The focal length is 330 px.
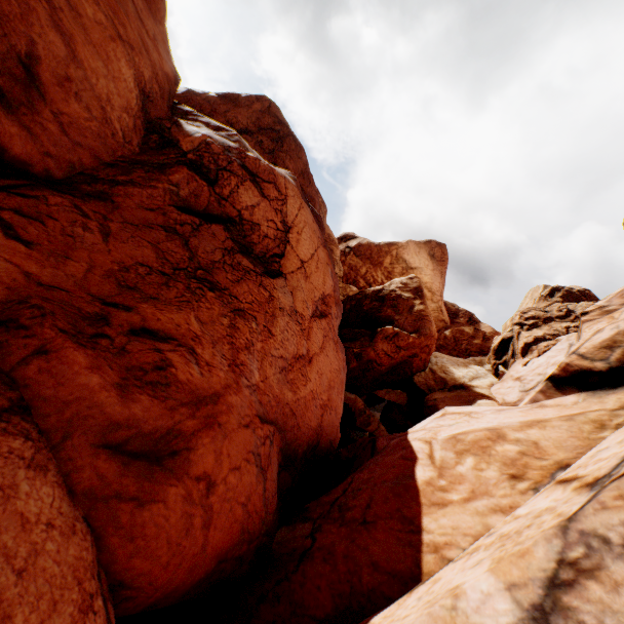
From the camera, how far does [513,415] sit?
382 inches

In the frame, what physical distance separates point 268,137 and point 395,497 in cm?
3401

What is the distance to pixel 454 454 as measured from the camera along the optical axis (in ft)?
28.3

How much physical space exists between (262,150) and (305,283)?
2244cm

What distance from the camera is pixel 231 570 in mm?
7455

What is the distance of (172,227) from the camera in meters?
10.5

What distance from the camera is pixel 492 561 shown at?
4.10m

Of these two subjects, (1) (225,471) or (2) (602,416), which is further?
(2) (602,416)

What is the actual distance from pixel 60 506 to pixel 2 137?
8.53 metres

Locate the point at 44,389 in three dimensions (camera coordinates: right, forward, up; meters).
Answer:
(-4.14, 5.12, -1.19)

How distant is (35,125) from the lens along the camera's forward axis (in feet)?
28.0

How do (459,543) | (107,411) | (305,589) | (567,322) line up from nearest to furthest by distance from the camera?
(107,411)
(459,543)
(305,589)
(567,322)

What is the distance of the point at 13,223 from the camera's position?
265 inches

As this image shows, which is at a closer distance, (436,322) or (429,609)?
(429,609)

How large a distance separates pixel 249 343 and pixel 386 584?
6.38 meters

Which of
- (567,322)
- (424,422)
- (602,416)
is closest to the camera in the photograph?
(602,416)

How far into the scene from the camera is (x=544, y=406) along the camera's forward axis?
9756mm

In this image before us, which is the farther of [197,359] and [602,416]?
[602,416]

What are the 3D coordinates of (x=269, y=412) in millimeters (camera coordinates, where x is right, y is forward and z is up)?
(-1230, 9517, -2872)

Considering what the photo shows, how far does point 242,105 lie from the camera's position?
114 ft

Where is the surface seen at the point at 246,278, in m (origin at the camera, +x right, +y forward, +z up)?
(-2.21, 11.14, 1.15)

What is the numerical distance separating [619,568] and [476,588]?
55.3 inches

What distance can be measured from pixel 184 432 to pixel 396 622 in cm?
437
